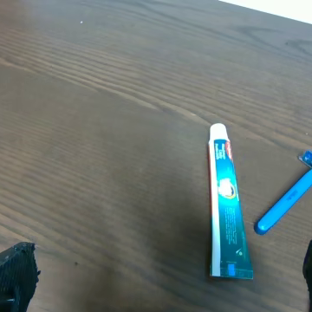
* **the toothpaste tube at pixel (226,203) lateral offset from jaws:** right 5.1cm
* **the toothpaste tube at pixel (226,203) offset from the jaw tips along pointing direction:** 12.1cm
